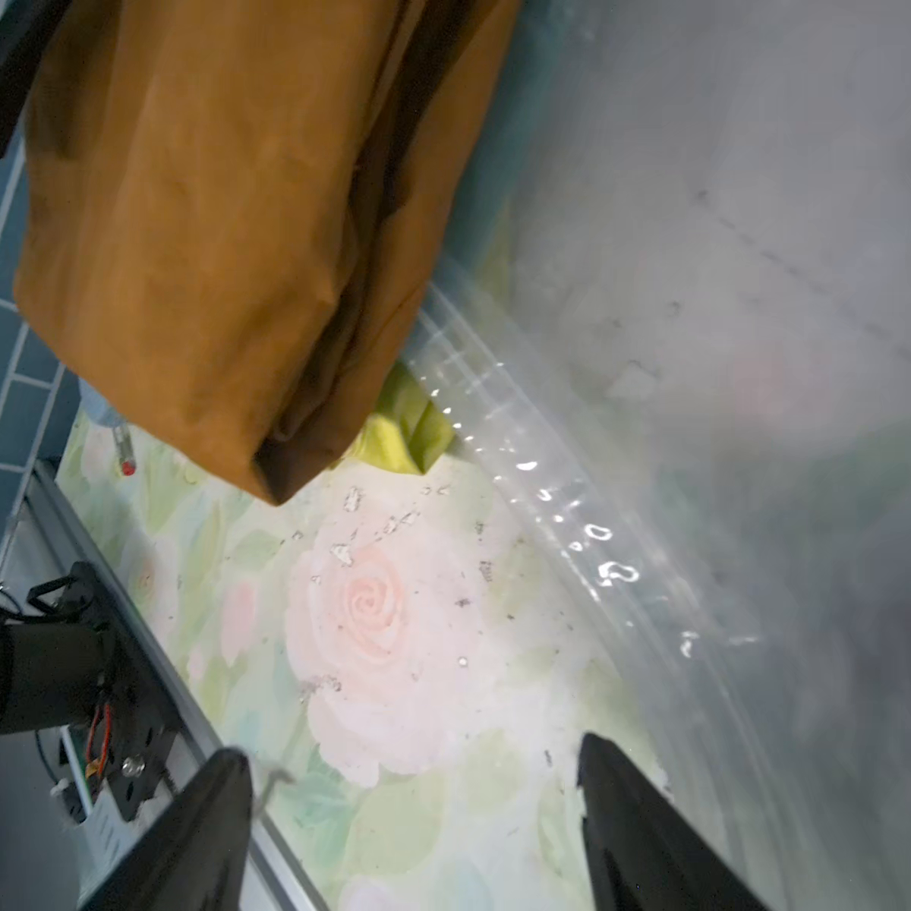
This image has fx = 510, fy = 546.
Would the gripper have to move left or right to meet the zip strip at pixel (575, 506)?
A. right
B. left
Answer: A
How far does the zip strip at pixel (575, 506) lie from the point of view of this shot?
A. 0.038 m
B. 0.082 m
C. 0.177 m
Answer: C
